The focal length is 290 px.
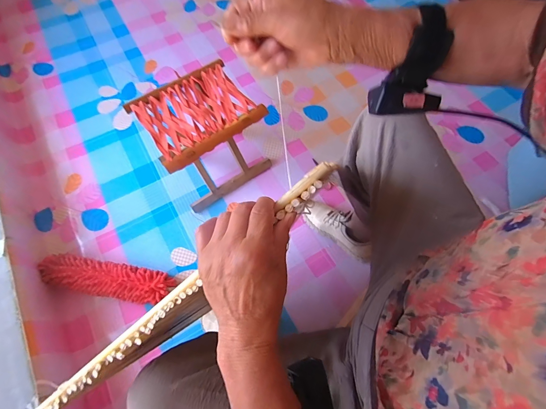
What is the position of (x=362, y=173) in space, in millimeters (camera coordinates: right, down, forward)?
(171, -60, 551)

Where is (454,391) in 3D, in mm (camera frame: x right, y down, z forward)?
(134, 139, 212)

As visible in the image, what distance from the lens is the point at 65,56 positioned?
108.7 centimetres

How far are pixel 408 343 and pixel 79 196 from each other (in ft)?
3.103

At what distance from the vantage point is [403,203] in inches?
17.59

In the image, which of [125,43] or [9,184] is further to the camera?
[125,43]

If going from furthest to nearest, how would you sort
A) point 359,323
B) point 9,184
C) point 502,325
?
1. point 9,184
2. point 359,323
3. point 502,325

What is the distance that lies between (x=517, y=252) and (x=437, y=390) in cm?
12.9

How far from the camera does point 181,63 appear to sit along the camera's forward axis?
110.6 cm

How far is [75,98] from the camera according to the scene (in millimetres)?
1018

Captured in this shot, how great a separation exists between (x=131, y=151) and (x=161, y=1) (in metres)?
0.744

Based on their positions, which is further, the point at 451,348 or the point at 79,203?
the point at 79,203

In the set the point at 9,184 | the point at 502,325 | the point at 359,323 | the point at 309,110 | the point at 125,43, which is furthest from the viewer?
the point at 125,43

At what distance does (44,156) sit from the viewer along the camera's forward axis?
0.933 meters

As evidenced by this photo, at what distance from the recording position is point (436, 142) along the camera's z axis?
0.455 metres

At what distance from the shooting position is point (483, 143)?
0.923m

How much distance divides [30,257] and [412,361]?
2.823 feet

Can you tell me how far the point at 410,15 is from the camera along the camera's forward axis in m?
0.263

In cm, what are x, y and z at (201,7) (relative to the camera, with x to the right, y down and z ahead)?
(-30.4, -83.3, 121.6)

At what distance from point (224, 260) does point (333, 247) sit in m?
0.628

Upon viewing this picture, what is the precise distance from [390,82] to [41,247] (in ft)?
2.978

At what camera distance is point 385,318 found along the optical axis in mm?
352

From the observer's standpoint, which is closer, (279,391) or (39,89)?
(279,391)
